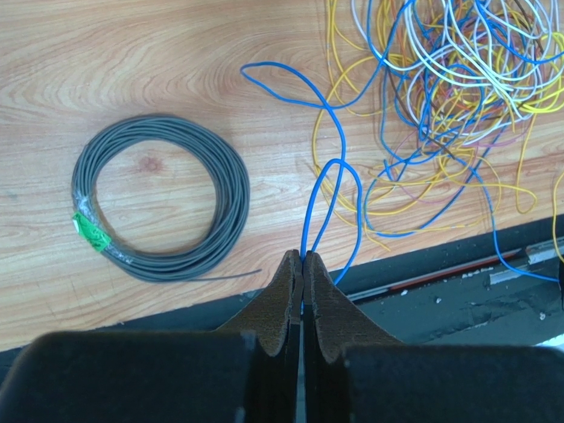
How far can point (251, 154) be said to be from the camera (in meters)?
0.305

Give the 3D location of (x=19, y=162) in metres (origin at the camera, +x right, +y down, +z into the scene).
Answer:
(-0.171, -0.032, 0.265)

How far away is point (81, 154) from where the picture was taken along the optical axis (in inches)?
10.73

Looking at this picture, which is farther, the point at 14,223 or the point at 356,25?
the point at 356,25

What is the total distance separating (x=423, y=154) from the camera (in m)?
0.345

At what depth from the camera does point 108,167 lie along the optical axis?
280mm

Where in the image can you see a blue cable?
(318, 183)

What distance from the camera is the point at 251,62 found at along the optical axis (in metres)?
0.290

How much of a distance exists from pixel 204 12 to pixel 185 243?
0.167m

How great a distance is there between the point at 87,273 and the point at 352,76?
25.2 cm

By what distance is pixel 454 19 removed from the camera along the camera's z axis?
29.5cm

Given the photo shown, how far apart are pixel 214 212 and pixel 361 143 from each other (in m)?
0.134

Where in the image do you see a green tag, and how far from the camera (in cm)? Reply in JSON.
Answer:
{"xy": [91, 232], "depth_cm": 27.5}

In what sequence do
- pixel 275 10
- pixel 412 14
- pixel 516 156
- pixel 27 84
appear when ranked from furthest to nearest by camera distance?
1. pixel 516 156
2. pixel 412 14
3. pixel 275 10
4. pixel 27 84

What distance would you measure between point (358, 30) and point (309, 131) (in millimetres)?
88

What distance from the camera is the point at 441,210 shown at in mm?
366

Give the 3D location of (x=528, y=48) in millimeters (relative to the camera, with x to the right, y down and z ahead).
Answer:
(220, -146, 335)

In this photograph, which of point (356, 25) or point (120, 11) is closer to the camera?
point (120, 11)

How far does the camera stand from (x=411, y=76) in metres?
0.322
